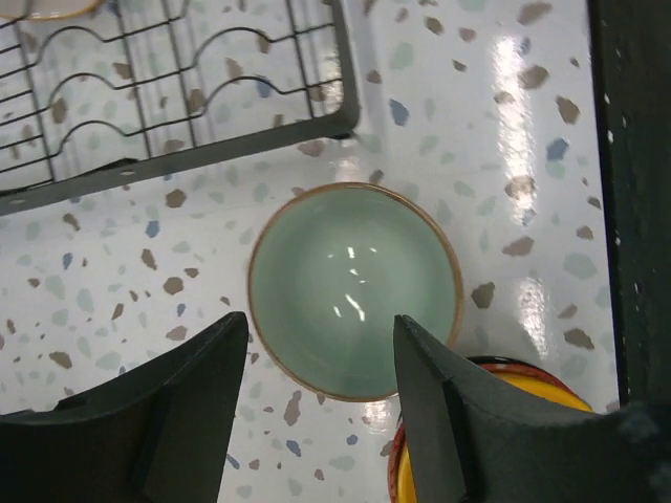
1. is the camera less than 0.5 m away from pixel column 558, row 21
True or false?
True.
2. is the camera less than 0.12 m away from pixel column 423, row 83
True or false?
False.
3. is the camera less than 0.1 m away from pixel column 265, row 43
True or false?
False.
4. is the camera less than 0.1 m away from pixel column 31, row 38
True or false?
False.
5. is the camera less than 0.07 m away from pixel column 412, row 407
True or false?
False.
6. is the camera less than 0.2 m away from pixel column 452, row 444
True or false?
True.
